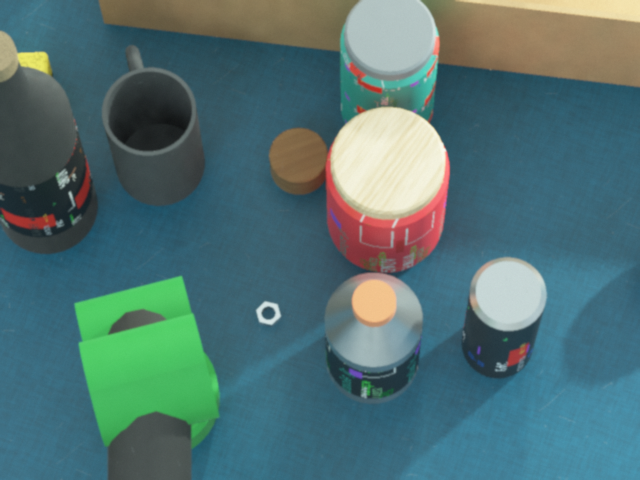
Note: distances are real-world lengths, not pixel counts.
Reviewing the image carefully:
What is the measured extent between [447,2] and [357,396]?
295 millimetres

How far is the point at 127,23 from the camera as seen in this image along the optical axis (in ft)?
6.078

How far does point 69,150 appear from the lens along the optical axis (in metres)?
1.653

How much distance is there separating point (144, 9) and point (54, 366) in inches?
11.10

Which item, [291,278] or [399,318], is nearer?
[399,318]

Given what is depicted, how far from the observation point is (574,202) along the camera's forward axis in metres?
1.807

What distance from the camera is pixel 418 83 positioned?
170.8 centimetres

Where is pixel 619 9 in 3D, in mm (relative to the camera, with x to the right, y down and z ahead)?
(233, -179, 1854)

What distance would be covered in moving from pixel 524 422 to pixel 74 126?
39.7 centimetres

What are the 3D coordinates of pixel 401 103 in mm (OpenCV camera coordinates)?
(59, -99, 1730)

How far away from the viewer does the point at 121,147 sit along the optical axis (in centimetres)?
170.9

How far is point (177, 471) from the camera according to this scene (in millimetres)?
1479

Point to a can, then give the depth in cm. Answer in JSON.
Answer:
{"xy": [503, 317], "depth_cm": 163.9}

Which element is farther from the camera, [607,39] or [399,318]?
[607,39]

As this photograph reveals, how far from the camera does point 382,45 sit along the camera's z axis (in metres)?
1.688

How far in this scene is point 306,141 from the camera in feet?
5.889

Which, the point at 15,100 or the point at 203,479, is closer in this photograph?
the point at 15,100

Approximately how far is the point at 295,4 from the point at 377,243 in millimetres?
195
